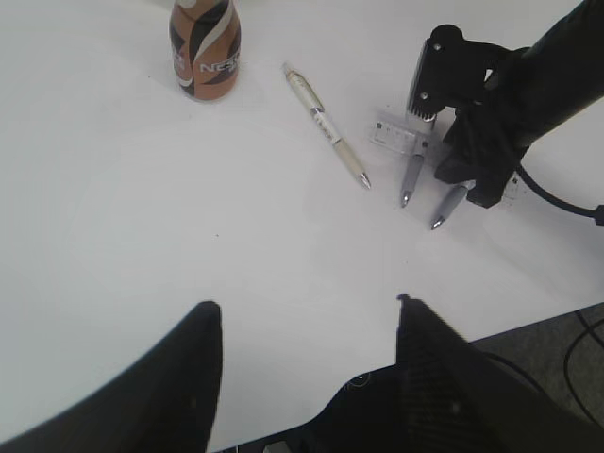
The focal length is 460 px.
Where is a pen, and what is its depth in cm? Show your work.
Location: (298, 84)
Edge pixels: (284, 63), (370, 187)
Size in pixels = √((370 − 284)² + (187 − 63)²) = 151 px
Actual size ≈ 15.1 cm
Distance = focal length × actual size / size in pixels = 460 × 15.1 / 151 = 46.0 cm
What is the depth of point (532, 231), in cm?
47.6
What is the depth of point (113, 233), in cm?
39.7
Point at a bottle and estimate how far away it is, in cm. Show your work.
Location: (204, 25)
Edge pixels: (173, 50), (239, 50)
Size in pixels = 239 − 173 = 66 px
Actual size ≈ 5.2 cm
Distance = focal length × actual size / size in pixels = 460 × 5.2 / 66 = 36.2 cm
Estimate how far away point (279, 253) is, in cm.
42.1
